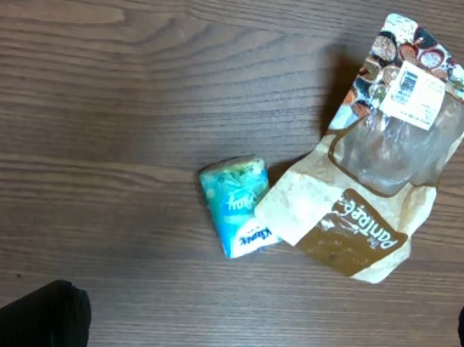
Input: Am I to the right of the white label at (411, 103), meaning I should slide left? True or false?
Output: False.
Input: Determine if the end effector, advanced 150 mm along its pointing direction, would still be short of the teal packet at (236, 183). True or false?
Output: True.
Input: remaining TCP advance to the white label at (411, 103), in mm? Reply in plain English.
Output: The remaining forward travel before the fingers are even with the white label at (411, 103) is 216 mm.
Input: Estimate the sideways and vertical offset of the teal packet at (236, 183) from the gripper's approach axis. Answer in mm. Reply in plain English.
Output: To center the teal packet at (236, 183) on the tool axis, the gripper moves 28 mm to the left and 76 mm down.
